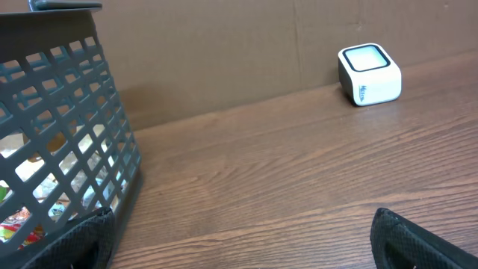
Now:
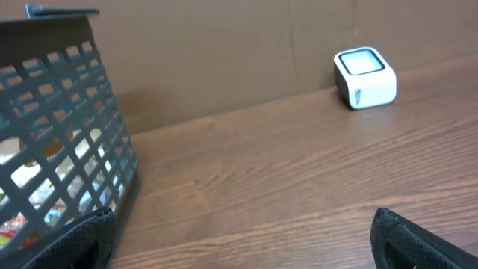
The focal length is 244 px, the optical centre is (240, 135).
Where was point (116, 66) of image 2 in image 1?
[119, 62]
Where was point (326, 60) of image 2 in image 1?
[331, 57]
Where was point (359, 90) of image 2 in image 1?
[364, 86]
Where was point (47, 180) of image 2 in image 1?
[51, 175]
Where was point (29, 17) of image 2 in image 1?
[32, 11]
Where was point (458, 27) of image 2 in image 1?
[465, 22]
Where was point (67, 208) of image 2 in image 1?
[71, 202]
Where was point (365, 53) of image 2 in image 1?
[370, 49]
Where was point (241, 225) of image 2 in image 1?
[244, 221]
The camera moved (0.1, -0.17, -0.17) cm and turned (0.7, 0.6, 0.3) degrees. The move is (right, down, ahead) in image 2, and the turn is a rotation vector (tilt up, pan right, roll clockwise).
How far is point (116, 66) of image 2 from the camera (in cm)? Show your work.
Same point in image 1: (119, 62)
Lens distortion: small
Without the rotation = (119, 62) rotated by (-0.7, -0.6, -0.3) degrees = (116, 66)
Disparity in x = 116 − 116 = 0 px, too small to triangulate
Depth by eye ≈ 58.0 cm
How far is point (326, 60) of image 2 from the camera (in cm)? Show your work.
Same point in image 1: (331, 57)
Lens distortion: small
Without the rotation = (331, 57) rotated by (-0.7, -0.6, -0.3) degrees = (327, 60)
Disparity in x = 327 − 326 = 1 px, too small to triangulate
Depth by eye ≈ 59.9 cm
